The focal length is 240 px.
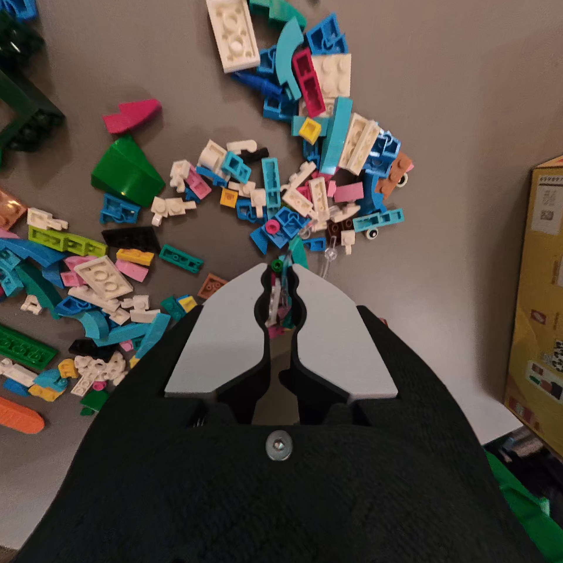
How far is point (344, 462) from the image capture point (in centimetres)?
4.7

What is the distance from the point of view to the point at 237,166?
0.11m

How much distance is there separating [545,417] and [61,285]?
0.39m

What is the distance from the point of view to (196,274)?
14.5 centimetres

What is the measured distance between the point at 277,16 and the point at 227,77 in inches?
1.18

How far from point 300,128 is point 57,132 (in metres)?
0.11

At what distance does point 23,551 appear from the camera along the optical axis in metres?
0.04

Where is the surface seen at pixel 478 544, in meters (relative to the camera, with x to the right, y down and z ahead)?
(0.032, 0.042, 0.038)

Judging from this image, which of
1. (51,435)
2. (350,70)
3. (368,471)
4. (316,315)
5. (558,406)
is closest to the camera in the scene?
(368,471)

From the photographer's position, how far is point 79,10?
0.09 meters

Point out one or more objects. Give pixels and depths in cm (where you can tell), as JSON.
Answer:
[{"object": "tabletop", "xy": [426, 91], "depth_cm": 12.5}, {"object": "small green round stud", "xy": [276, 264]}]

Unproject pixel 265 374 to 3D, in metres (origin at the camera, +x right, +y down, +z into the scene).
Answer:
(-0.005, 0.029, 0.074)

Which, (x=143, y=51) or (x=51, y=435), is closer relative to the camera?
(x=143, y=51)

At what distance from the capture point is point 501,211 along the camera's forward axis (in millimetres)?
163

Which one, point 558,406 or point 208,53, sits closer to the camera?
point 208,53

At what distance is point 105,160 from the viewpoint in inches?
4.16

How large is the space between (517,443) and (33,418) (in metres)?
1.45

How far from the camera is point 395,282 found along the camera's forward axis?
173mm
